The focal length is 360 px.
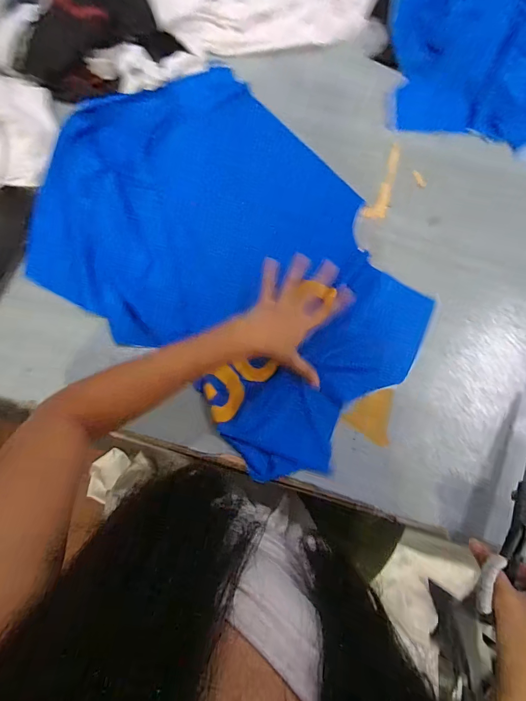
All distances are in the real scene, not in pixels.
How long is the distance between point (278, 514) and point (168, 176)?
51.3 centimetres

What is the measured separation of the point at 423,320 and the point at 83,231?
484mm

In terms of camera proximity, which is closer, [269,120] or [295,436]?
[295,436]

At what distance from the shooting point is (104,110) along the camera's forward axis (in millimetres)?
545

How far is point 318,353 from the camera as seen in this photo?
18.51 inches

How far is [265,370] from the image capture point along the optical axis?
0.463 m

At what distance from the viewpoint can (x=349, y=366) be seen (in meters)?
0.469

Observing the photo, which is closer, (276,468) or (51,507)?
(51,507)

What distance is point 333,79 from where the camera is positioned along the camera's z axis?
678 mm

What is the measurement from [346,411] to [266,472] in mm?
127

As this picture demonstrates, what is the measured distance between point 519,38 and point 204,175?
0.544 metres

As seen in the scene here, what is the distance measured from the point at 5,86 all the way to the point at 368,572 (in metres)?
0.959

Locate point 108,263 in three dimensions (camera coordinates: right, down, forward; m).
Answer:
(-0.211, -0.119, 0.496)

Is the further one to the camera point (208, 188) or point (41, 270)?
point (208, 188)

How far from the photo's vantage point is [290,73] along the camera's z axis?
668mm

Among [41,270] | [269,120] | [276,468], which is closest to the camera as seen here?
[276,468]

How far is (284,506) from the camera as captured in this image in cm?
53.2

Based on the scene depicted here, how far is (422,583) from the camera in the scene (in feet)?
2.986

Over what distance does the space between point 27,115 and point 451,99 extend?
68.5cm

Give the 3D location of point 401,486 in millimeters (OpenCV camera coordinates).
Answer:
(178, 174, 465)

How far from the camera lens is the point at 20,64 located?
543 millimetres

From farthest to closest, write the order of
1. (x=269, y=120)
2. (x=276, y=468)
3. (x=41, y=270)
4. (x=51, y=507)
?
(x=269, y=120) → (x=41, y=270) → (x=276, y=468) → (x=51, y=507)

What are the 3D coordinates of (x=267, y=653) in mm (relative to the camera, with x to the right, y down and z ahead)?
(3, 185, 222)
